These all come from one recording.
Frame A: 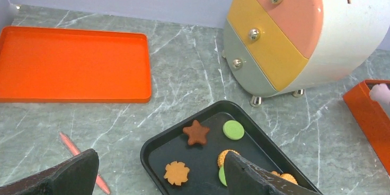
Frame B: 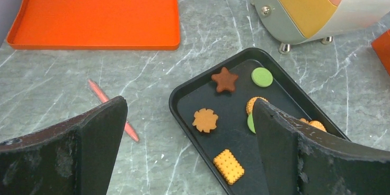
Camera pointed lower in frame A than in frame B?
no
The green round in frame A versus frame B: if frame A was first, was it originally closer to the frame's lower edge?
yes
